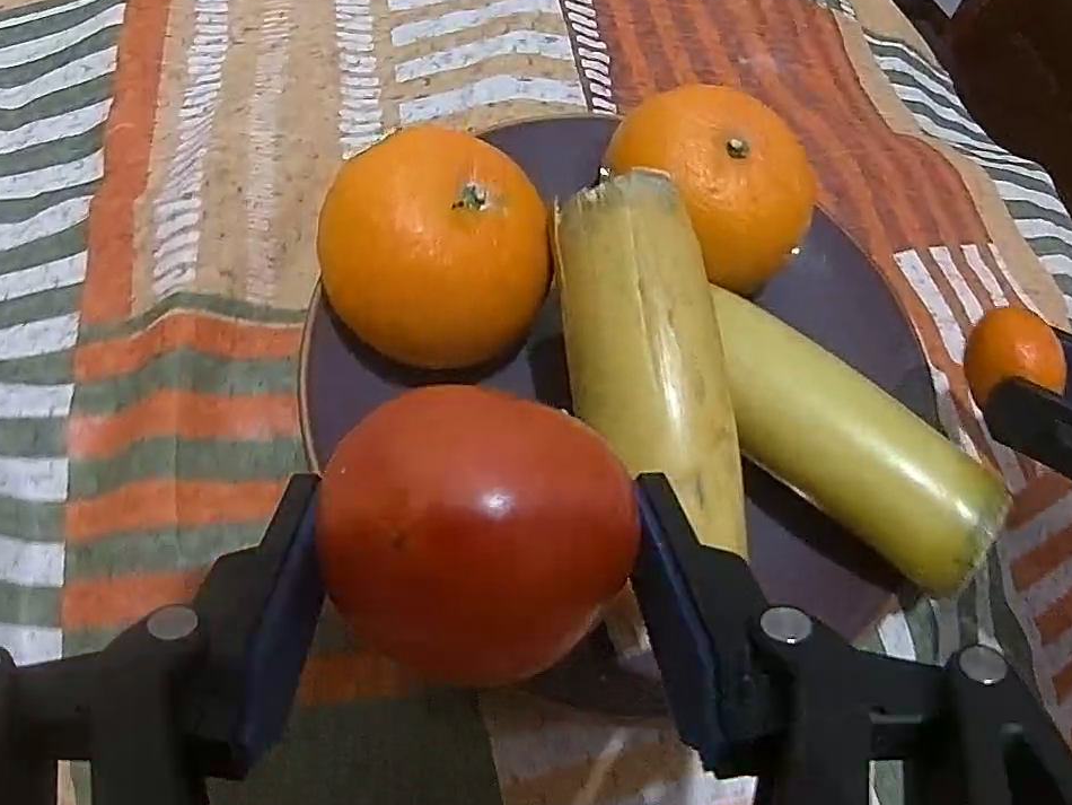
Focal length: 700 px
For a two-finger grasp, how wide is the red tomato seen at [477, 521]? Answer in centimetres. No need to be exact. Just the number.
5
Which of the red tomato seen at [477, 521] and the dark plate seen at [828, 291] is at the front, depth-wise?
red tomato
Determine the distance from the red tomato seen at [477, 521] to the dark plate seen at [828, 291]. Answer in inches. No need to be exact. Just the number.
7
